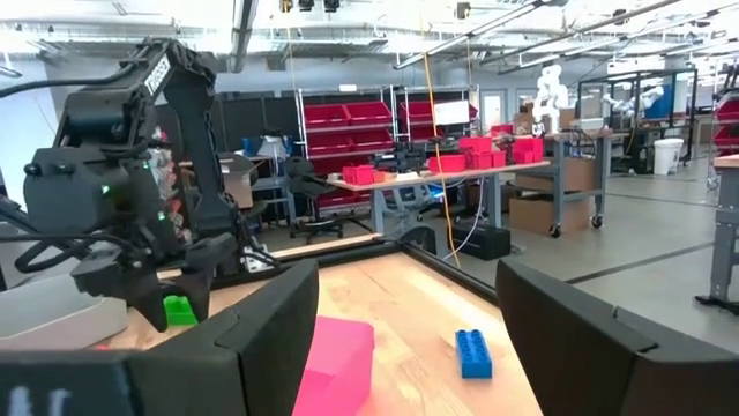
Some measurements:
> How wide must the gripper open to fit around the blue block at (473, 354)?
Around 3.3 centimetres across.
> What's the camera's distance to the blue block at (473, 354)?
It's roughly 40.6 centimetres from the lens.
